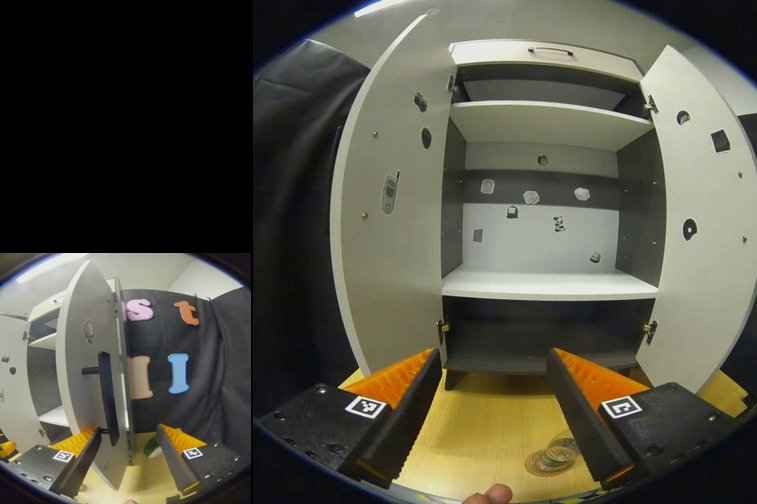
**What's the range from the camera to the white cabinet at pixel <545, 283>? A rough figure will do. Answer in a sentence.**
Judging by eye, the white cabinet at pixel <545, 283> is 48 cm from the camera.

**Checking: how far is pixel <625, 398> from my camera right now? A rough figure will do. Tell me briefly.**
From the lens, pixel <625, 398> is about 6 cm away.

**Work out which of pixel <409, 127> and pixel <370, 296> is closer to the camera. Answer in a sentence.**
Between pixel <409, 127> and pixel <370, 296>, the one that comes first in depth is pixel <370, 296>.

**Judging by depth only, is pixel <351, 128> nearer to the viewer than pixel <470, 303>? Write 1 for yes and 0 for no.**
1

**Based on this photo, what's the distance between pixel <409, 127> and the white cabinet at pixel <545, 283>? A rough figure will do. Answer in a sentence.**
The real-world distance between pixel <409, 127> and the white cabinet at pixel <545, 283> is approximately 42 cm.

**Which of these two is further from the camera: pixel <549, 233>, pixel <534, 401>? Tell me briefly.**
For pixel <549, 233> versus pixel <534, 401>, the deeper object is pixel <549, 233>.

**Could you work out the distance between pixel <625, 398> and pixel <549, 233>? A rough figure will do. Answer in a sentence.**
Measured point to point, pixel <625, 398> and pixel <549, 233> are 61 cm apart.

